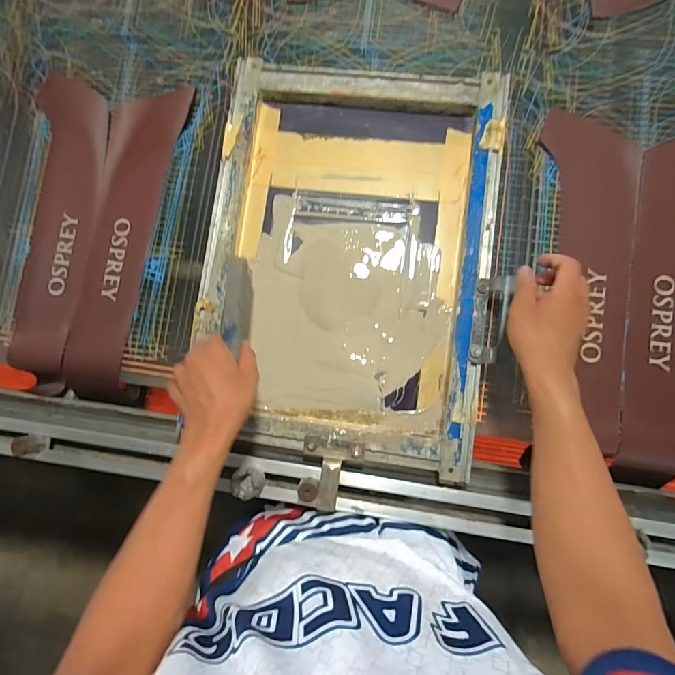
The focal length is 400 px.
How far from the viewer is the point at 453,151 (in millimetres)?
581

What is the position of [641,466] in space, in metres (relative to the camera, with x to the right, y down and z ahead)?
(0.399, 0.169, 0.521)

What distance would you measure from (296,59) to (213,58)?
0.450ft

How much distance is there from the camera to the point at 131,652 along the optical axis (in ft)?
1.003

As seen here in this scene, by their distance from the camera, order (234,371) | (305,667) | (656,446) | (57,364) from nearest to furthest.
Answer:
(305,667), (234,371), (656,446), (57,364)

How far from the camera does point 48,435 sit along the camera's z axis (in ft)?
1.840

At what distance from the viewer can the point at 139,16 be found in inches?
26.18

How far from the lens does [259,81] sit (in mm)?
595

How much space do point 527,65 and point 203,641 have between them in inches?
31.42

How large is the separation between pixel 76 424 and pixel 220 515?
323 millimetres

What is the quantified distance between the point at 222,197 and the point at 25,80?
431 millimetres

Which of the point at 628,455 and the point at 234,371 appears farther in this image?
the point at 628,455

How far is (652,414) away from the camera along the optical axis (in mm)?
516

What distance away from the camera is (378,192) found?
1.926 feet

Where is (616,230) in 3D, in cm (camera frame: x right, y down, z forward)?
(38.9, -15.0, 55.5)

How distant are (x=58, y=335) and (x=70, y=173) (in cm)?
25.6

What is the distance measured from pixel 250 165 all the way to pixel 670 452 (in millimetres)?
703

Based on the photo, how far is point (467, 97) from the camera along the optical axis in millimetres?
563

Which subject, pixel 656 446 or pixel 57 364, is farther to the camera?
pixel 57 364

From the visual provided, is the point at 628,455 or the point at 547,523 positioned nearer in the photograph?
the point at 547,523

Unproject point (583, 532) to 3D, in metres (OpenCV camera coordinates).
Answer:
(0.204, 0.161, 0.330)

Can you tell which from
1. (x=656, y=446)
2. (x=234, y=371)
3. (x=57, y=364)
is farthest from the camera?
(x=57, y=364)

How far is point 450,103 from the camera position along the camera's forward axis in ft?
1.862
